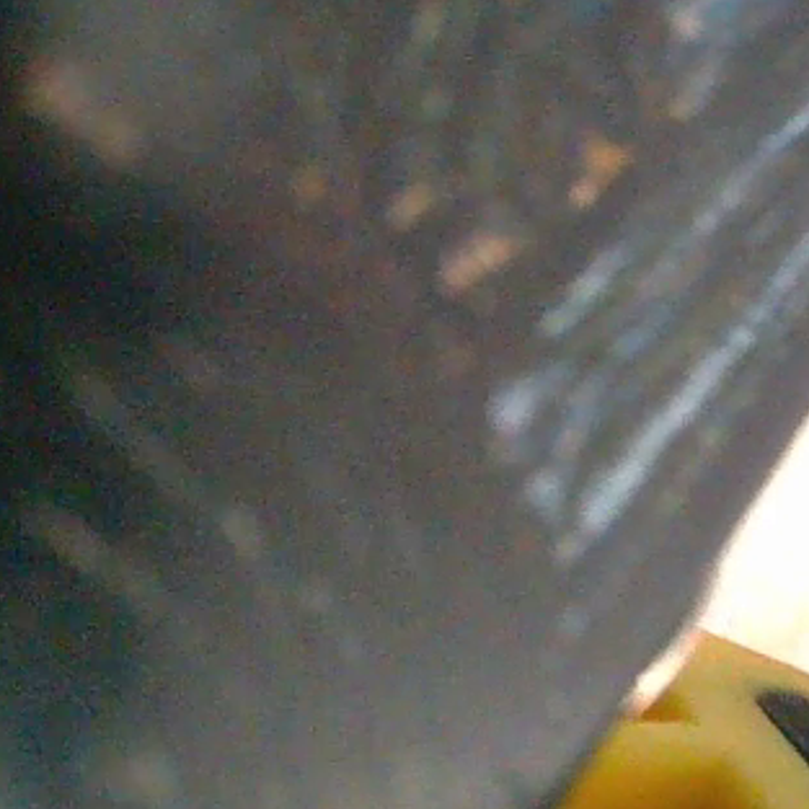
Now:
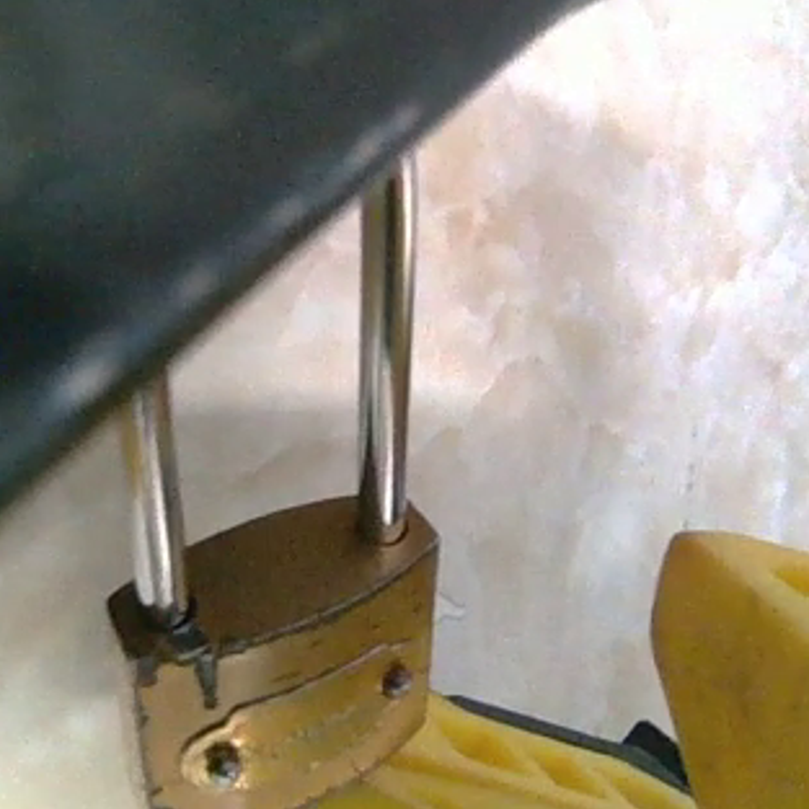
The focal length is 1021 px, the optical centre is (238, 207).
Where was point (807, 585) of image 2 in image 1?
on the gripper
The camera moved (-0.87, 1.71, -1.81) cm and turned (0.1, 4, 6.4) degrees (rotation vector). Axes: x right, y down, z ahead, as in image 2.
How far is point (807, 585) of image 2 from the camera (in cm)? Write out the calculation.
Same point in image 1: it moves with the camera, so can't triangulate
Depth by eye ~ 8.0 cm
